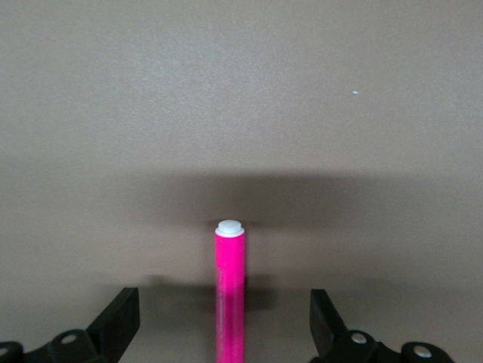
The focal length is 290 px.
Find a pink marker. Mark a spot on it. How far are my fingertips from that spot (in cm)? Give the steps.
Where the fingertips would meet: pixel (225, 295), depth ~ 16.4 cm
Pink marker: pixel (229, 234), depth ~ 15.0 cm
Forward = object depth - fingertip depth = 15.0 - 16.4 = -1.4 cm
Right of the fingertips ~ 0.3 cm
Down from the fingertips ~ -3.7 cm
Straight-line distance = sqrt(forward**2 + right**2 + down**2) = sqrt((-1.4)**2 + 0.3**2 + (-3.7)**2) = 4.0 cm
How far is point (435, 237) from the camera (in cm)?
16.0
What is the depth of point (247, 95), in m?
0.15
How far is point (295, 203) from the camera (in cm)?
15.7
